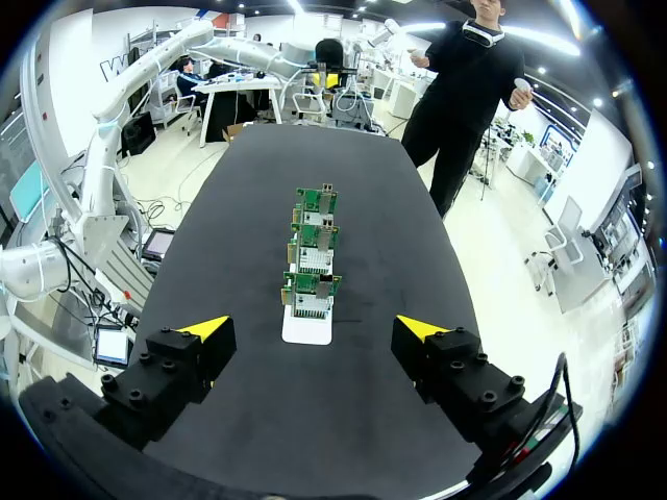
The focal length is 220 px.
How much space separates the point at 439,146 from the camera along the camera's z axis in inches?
40.51

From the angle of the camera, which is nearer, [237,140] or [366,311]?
[366,311]

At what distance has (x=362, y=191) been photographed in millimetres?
582

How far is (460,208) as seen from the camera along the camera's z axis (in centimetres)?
189.1

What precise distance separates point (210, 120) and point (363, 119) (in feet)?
6.06

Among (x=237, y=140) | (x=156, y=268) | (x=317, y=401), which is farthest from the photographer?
(x=156, y=268)

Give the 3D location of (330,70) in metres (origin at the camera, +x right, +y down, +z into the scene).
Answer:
(0.022, -0.412, 0.405)

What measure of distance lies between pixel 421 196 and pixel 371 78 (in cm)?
561.9

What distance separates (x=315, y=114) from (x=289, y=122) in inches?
13.14

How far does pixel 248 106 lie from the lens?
2175 mm

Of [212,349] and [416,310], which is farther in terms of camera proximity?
[416,310]

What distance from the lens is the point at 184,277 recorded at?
37.4cm

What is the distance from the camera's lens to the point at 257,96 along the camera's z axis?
2285 mm

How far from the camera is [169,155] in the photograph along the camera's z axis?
205.4 cm

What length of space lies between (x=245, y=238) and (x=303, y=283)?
247 millimetres

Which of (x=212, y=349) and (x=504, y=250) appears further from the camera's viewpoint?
(x=504, y=250)

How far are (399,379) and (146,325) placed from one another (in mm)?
463

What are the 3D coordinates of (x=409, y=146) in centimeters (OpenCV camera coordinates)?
(51.4, -57.2, 113.4)

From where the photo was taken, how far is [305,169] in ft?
2.06

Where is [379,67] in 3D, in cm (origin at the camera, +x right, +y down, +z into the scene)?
(70.1, -212.6, 195.1)

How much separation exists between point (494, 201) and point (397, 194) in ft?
8.27

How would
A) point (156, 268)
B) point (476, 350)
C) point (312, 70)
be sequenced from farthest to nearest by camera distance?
1. point (156, 268)
2. point (312, 70)
3. point (476, 350)

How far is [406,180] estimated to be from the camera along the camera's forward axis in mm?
642
